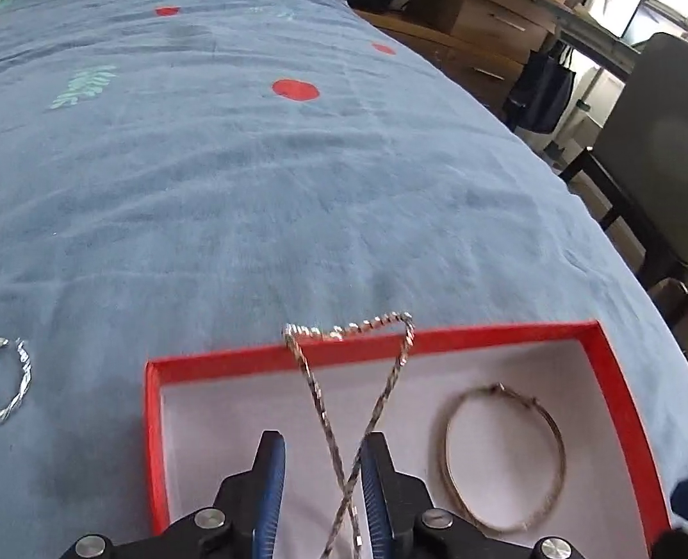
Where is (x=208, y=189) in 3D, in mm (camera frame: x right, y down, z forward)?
(-76, -53, 213)

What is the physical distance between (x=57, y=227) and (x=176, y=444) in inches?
5.30

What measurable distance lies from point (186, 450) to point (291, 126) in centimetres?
23.8

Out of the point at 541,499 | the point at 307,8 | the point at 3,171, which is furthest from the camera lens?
the point at 307,8

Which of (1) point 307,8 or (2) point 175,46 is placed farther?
(1) point 307,8

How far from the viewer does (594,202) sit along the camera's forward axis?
4.727 feet

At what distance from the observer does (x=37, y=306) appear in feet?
0.446

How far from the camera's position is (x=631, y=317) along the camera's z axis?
256 mm

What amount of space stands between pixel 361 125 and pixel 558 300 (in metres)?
0.201

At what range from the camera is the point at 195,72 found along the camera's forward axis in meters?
0.325

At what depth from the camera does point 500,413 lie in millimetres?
167

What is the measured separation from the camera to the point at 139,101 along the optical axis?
270 millimetres

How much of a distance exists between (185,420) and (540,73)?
1614 mm

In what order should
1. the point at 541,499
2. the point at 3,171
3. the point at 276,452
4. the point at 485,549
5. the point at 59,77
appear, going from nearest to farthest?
the point at 485,549
the point at 276,452
the point at 541,499
the point at 3,171
the point at 59,77

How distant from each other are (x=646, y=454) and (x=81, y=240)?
0.970 feet

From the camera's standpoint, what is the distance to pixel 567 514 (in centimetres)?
14.3

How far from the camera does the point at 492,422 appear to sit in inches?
6.44

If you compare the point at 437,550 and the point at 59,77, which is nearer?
the point at 437,550

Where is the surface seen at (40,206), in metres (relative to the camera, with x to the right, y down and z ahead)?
(-0.169, -0.050, 0.173)

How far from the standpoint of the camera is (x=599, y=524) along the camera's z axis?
0.462 ft

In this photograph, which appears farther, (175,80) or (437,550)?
(175,80)

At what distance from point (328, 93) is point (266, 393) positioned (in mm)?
300

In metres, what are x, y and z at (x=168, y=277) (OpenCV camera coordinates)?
(-0.079, -0.003, 0.167)
